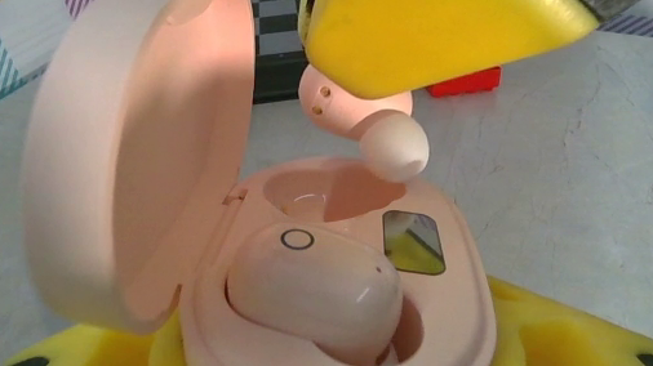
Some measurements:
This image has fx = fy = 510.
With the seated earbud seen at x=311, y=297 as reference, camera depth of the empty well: farther.
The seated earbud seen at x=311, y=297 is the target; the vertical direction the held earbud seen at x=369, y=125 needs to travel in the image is down.
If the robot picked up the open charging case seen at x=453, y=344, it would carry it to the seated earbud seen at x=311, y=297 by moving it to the left in the frame.
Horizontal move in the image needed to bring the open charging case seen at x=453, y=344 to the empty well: left.
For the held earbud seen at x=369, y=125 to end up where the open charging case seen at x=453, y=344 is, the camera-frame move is 0.007 m to the right, 0.023 m down and 0.035 m back.
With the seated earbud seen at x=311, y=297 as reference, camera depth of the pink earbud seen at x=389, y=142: farther.
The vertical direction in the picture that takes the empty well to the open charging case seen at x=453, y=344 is down.
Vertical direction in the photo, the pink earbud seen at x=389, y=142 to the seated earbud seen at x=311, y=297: down.
